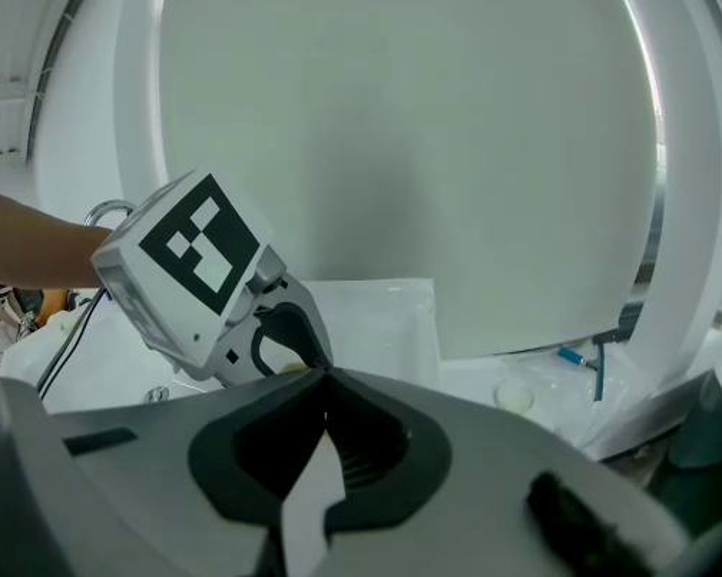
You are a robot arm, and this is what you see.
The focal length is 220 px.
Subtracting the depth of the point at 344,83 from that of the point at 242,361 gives -8.5 in.
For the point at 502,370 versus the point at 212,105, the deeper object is the point at 502,370.
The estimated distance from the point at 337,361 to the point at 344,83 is 21.1 in.
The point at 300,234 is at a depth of 20.6 in.
